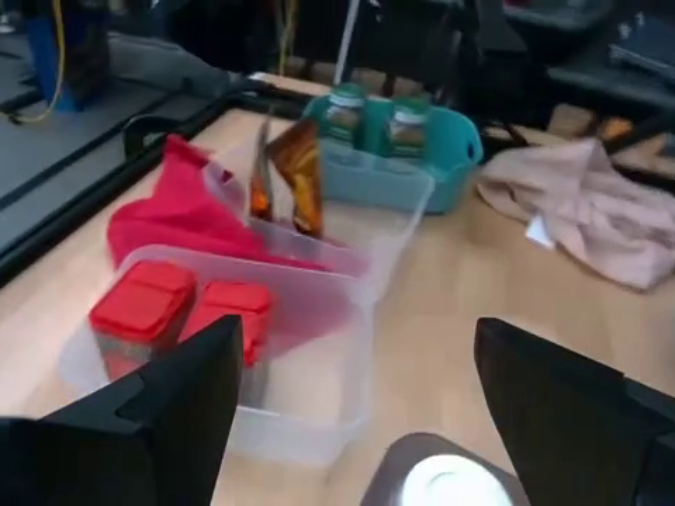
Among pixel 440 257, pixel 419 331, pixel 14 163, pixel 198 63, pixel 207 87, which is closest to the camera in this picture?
pixel 419 331

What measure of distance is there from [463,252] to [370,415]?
0.784 ft

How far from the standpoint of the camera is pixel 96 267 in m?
0.409

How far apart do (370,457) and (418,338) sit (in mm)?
121

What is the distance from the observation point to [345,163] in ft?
1.688

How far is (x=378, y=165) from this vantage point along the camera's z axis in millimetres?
505

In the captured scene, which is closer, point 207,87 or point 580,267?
point 580,267

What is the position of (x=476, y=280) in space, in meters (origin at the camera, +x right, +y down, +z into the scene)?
(0.140, 0.028, 0.475)

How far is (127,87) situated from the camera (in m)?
2.889

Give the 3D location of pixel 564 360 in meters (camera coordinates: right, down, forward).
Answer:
(0.039, 0.019, 0.081)

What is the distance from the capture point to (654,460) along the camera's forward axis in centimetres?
5.8

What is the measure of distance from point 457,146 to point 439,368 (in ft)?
1.115

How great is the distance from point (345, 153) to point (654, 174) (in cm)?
49.0

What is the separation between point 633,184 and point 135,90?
9.752 ft

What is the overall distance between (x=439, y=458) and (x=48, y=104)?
10.101ft

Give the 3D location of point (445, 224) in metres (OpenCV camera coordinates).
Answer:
(0.126, -0.034, 0.547)

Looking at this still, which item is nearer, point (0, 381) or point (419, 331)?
point (0, 381)

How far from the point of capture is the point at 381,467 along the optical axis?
0.744ft

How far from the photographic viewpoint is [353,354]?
359 mm

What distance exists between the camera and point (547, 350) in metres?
0.086

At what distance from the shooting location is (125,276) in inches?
11.48

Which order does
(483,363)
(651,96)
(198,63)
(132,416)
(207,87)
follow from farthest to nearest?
(198,63)
(207,87)
(651,96)
(483,363)
(132,416)
